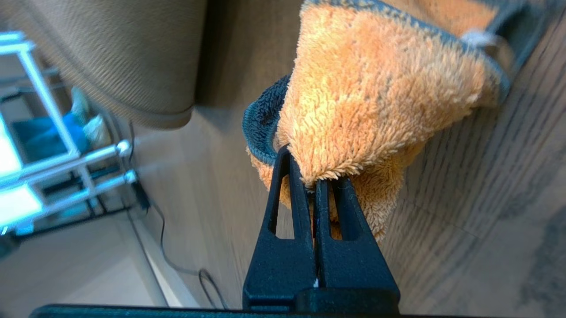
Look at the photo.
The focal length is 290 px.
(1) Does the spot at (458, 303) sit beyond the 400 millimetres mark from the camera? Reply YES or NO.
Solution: NO
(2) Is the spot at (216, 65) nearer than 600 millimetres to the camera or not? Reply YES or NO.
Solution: YES
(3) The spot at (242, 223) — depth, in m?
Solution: 0.456 metres
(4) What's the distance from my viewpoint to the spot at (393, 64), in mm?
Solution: 103 millimetres
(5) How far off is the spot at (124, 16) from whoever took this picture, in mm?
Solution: 198 millimetres
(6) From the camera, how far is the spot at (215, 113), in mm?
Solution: 371 millimetres
